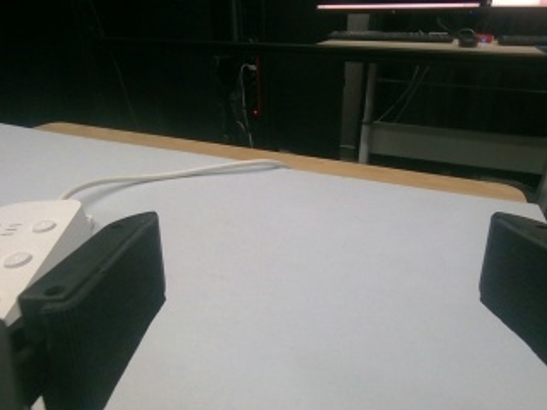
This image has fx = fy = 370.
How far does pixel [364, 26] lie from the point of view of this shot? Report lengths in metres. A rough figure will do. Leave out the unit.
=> 1.7
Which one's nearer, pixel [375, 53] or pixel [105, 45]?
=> pixel [375, 53]
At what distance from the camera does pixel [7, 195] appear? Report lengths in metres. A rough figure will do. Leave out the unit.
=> 0.4
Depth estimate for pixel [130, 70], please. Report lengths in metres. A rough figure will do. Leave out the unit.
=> 1.4
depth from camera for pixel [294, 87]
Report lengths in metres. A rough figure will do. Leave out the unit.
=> 2.1
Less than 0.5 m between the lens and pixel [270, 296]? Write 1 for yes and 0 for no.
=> 1
